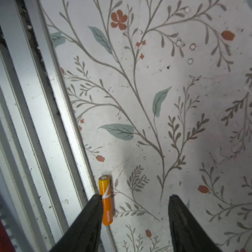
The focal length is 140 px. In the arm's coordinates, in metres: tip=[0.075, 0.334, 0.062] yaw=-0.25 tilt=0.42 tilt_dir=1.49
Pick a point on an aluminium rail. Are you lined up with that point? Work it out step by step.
Aluminium rail: at (33, 109)
Going straight down, the gripper lands at: (137, 174)
Error right in the image ≈ -0.102 m
Error up in the image ≈ 0.061 m
Image right, in the arm's axes = (cos(yaw), sin(yaw)) = (cos(-0.25), sin(-0.25)) = (0.969, -0.247)
Image up, in the arm's axes = (-sin(yaw), cos(yaw)) = (0.247, 0.969)
Move = error right * image right + error up * image up = -0.102 * (0.969, -0.247) + 0.061 * (0.247, 0.969) = (-0.084, 0.084) m
New position = tip + move = (0.075, 0.334) + (-0.084, 0.084) = (-0.009, 0.418) m
Distance to move = sqrt((-0.084)^2 + 0.084^2) = 0.119 m
Lined up (within 0.02 m)? 0.119 >= 0.02, so no
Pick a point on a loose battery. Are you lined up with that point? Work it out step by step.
Loose battery: at (106, 200)
Going straight down, the gripper lands at: (137, 174)
Error right in the image ≈ -0.030 m
Error up in the image ≈ -0.023 m
Image right, in the arm's axes = (cos(yaw), sin(yaw)) = (cos(-0.25), sin(-0.25)) = (0.969, -0.247)
Image up, in the arm's axes = (-sin(yaw), cos(yaw)) = (0.247, 0.969)
Move = error right * image right + error up * image up = -0.030 * (0.969, -0.247) + (-0.023) * (0.247, 0.969) = (-0.035, -0.015) m
New position = tip + move = (0.075, 0.334) + (-0.035, -0.015) = (0.040, 0.319) m
Distance to move = sqrt((-0.035)^2 + (-0.015)^2) = 0.038 m
Lined up (within 0.02 m)? 0.038 >= 0.02, so no
